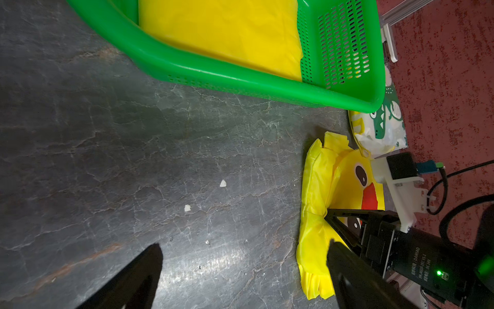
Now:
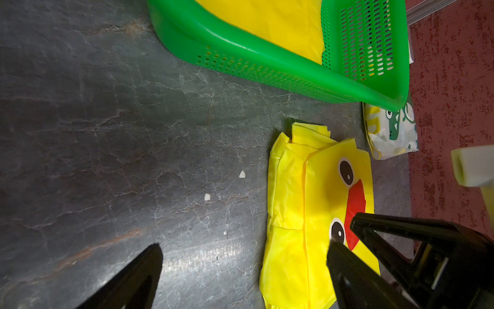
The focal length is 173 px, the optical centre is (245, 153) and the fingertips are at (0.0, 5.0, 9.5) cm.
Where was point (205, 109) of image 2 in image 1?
[182, 123]
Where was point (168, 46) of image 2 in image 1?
[141, 68]
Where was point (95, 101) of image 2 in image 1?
[70, 124]
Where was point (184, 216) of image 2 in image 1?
[164, 228]
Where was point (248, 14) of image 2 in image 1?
[219, 30]
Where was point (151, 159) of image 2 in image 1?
[128, 175]
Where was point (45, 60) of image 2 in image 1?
[21, 90]
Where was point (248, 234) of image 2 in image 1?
[231, 241]
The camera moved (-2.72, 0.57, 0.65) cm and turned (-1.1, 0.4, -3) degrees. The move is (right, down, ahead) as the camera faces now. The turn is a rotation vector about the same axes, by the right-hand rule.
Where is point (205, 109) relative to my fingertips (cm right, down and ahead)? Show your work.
Same point in image 1: (182, 123)
Lens distortion: small
Corrected for the turn = (182, 123) rotated by (1.1, -0.4, 3) degrees = (182, 116)
Shift in x = 182 - 205 = -23 px
Pixels from centre = 182 - 245 = -63 px
Depth = (focal length × move right - pixels from centre × move ahead) / shift = (173 × (-2.72) - (-63) × 0.65) / (-23) = (-470.56 - (-40.95)) / (-23) = -429.61 / (-23) = 18.7 cm
Right of the camera ≈ -4.2 cm
Down from the camera ≈ -4.4 cm
From the fingertips = (right, down, depth) - fingertips = (-4.2, -4.4, 18.7) - (0.0, 5.0, 9.5) = (-4.2, -9.4, 9.2) cm
Between the fingers? no
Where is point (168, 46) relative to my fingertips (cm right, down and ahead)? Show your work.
Same point in image 1: (141, 68)
Lens distortion: small
Corrected for the turn = (141, 68) rotated by (1.1, -0.4, 3) degrees = (143, 58)
Shift in x = 143 - 168 = -25 px
Pixels from centre = 143 - 245 = -102 px
Depth = (focal length × move right - pixels from centre × move ahead) / shift = (173 × (-2.72) - (-102) × 0.65) / (-25) = (-470.56 - (-66.3)) / (-25) = -404.26 / (-25) = 16.2 cm
Right of the camera ≈ -7.2 cm
Down from the camera ≈ -9.4 cm
From the fingertips = (right, down, depth) - fingertips = (-7.2, -9.4, 16.2) - (0.0, 5.0, 9.5) = (-7.2, -14.4, 6.7) cm
Between the fingers? no
